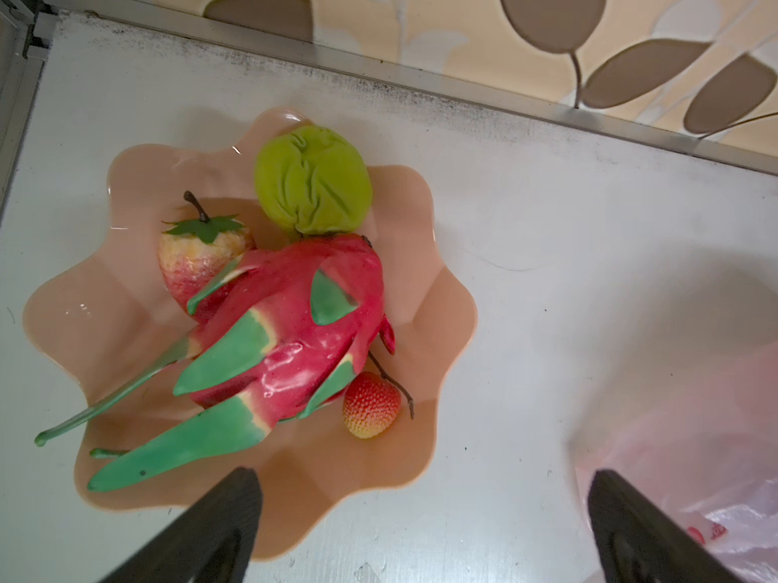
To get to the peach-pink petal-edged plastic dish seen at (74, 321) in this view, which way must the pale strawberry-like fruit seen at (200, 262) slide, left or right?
Left.
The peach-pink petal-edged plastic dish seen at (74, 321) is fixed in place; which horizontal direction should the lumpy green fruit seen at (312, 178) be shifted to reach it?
Left.
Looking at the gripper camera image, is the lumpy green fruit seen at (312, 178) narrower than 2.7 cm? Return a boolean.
False
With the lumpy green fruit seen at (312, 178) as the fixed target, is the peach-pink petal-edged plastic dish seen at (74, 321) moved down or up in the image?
Up.
